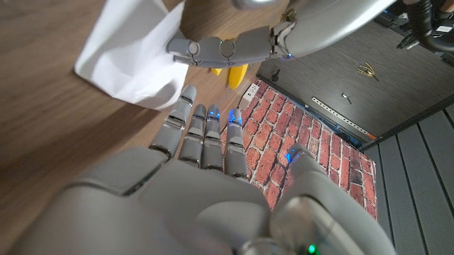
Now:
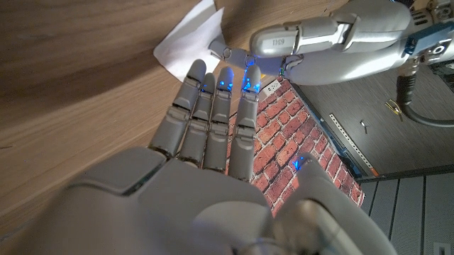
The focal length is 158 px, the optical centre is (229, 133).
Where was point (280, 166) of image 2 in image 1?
[285, 167]
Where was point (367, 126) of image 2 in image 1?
[349, 96]
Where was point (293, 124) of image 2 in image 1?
[282, 119]
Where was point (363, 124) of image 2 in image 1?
[345, 96]
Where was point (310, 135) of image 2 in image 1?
[302, 124]
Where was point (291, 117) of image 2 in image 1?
[278, 114]
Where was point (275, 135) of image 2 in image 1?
[269, 137]
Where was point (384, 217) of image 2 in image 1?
[399, 177]
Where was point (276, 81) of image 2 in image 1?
[253, 84]
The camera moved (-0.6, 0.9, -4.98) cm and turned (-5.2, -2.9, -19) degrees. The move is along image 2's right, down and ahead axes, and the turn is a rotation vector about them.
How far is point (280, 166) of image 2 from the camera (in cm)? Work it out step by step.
In image 1: (285, 167)
Lens distortion: small
Corrected for the turn = (285, 167) rotated by (5.2, 2.9, 19) degrees = (281, 170)
Disparity in y = 170 - 166 = 4 px, too small to triangulate
Estimated depth ~ 78.2 cm
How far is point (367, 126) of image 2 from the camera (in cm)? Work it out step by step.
In image 1: (349, 96)
Lens distortion: small
Corrected for the turn = (349, 96) rotated by (5.2, 2.9, 19) degrees = (372, 124)
Disparity in x = 372 - 367 = 5 px, too small to triangulate
Estimated depth ~ 164.6 cm
